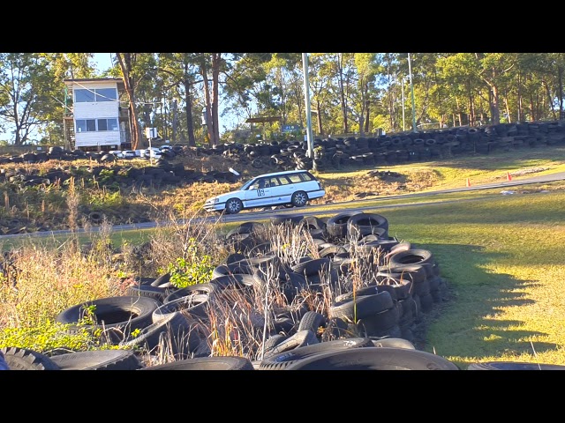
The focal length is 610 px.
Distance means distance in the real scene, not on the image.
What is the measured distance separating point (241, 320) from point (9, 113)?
7502 centimetres

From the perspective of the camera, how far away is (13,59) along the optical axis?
65.6 m

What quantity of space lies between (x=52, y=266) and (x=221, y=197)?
638 inches

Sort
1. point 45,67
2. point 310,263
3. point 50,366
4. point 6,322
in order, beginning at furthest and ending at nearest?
point 45,67 → point 310,263 → point 6,322 → point 50,366

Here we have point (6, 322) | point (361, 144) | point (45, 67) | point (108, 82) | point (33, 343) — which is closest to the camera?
point (33, 343)

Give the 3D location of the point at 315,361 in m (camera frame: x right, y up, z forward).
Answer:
(0.22, -1.01, 4.12)

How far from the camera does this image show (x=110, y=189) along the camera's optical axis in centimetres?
2911

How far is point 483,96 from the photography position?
7250 centimetres

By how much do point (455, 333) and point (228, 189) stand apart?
23698 millimetres

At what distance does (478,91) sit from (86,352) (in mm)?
65889

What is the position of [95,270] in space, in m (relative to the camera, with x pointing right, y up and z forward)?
(-3.06, -0.98, 10.04)

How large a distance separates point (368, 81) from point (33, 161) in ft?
173

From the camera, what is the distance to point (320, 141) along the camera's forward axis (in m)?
43.0

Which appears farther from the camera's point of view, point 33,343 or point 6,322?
point 6,322

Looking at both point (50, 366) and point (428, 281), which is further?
point (428, 281)

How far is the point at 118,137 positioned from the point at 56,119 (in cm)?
2757

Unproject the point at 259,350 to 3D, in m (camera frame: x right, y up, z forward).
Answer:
(-0.23, -1.42, 6.27)

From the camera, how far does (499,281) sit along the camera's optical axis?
10.2 m

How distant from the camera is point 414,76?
262 feet

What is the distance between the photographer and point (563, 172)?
27750 millimetres

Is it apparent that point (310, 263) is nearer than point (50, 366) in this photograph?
No

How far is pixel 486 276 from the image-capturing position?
10.6 metres

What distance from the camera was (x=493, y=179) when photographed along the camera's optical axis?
30.7 meters
